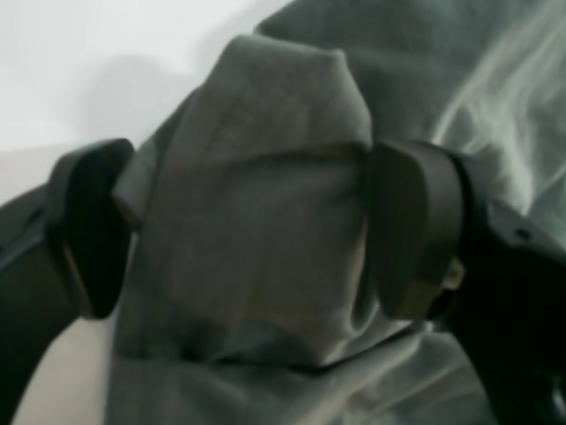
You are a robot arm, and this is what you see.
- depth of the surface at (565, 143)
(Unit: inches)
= 5.4
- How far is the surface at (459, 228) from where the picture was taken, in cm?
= 7.7
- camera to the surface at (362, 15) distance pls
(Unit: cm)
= 10.2
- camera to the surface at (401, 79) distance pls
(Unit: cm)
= 10.4
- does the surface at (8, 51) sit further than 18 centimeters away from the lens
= No
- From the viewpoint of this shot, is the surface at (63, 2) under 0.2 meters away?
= Yes
